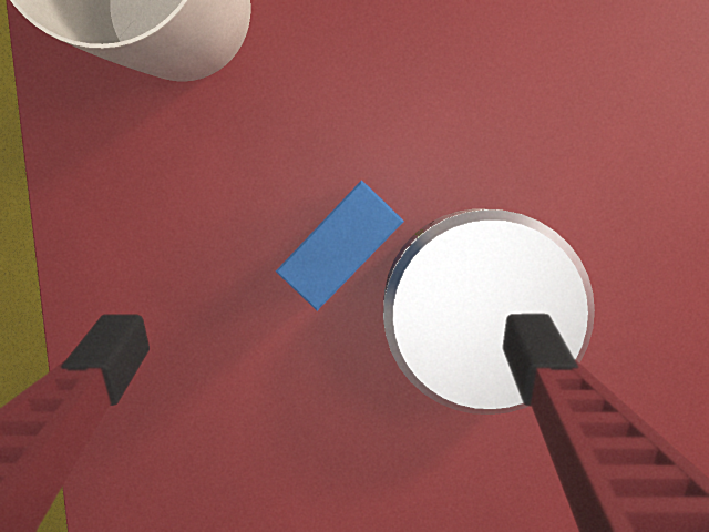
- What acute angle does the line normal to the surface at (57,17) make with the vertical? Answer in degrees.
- 87°
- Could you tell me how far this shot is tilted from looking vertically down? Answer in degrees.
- 8°
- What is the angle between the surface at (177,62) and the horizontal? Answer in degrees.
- 86°
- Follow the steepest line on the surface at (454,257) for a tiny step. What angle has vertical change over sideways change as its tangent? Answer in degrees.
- 0°
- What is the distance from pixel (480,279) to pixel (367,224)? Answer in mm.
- 57 millimeters
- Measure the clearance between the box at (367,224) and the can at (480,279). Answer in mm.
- 10 millimeters
